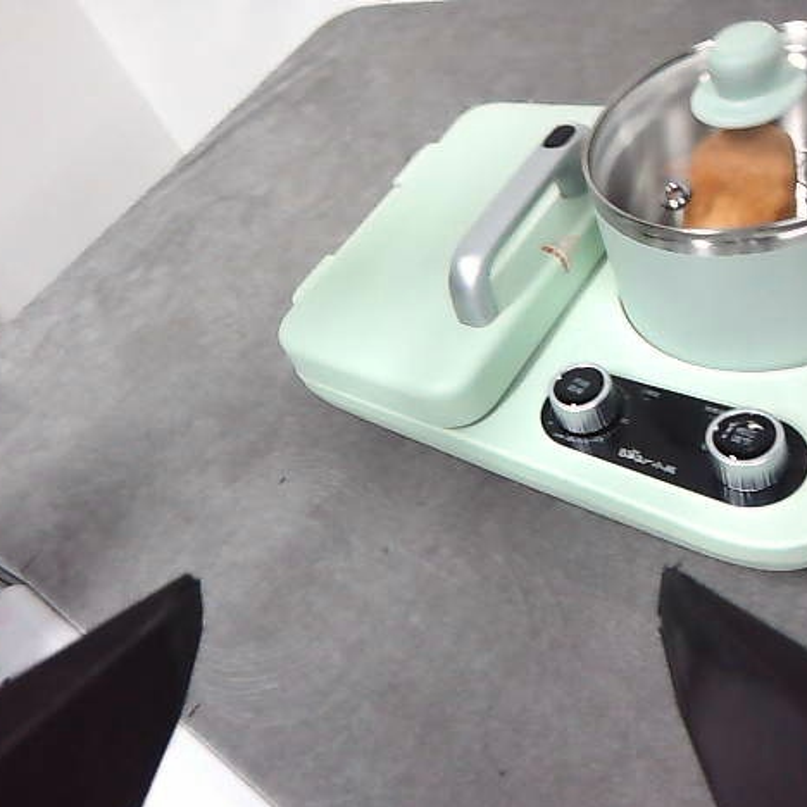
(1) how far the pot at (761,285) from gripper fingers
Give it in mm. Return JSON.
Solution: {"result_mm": 278}
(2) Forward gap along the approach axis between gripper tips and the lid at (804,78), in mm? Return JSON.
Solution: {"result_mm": 268}
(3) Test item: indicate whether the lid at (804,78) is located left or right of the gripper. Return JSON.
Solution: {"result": "right"}
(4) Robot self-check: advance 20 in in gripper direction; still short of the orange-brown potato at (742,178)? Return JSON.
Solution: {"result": false}
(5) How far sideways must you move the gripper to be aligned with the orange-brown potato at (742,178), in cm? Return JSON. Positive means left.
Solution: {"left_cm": -14.3}
